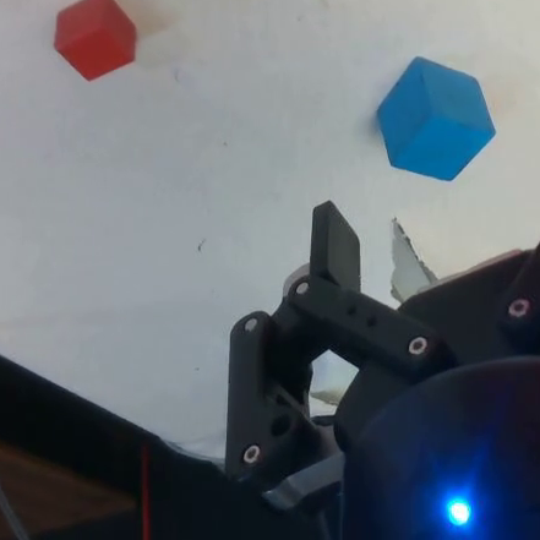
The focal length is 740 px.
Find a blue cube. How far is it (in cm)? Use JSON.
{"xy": [435, 119], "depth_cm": 44.0}
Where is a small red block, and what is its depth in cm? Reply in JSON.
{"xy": [96, 34], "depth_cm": 37.9}
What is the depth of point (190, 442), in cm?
92.3
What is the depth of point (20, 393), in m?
0.996
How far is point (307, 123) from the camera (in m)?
0.496
